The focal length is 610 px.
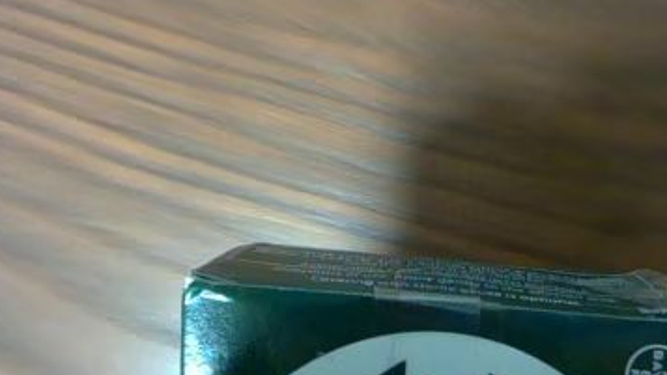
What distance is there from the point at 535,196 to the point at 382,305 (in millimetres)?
56

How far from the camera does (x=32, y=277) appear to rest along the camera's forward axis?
0.157 meters

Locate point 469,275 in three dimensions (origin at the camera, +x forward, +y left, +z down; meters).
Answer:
(0.081, -0.019, 0.012)

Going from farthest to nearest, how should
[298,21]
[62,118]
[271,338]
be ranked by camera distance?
1. [62,118]
2. [298,21]
3. [271,338]

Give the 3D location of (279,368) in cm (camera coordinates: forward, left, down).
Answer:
(7.3, 0.6, 2.2)

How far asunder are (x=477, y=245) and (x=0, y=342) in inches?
4.79

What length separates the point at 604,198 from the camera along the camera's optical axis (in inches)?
4.28

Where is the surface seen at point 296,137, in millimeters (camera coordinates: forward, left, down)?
(131, 7, -10)

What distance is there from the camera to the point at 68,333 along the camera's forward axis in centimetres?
15.4

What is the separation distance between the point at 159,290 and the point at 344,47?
0.226 ft

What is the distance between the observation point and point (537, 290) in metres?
0.075

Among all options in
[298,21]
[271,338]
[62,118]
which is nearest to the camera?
[271,338]

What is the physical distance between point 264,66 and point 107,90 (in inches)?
1.52

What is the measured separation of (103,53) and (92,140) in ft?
0.065

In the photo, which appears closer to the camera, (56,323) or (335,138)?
(335,138)

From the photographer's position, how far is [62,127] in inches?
5.96

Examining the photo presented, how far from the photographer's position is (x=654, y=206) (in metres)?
0.105

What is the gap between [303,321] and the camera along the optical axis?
72mm

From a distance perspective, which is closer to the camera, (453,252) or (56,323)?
(453,252)

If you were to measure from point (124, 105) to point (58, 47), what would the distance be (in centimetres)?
2.1

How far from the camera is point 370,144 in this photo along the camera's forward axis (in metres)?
0.125

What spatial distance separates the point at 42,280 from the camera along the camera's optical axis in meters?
0.156

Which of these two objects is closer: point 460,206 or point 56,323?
point 460,206
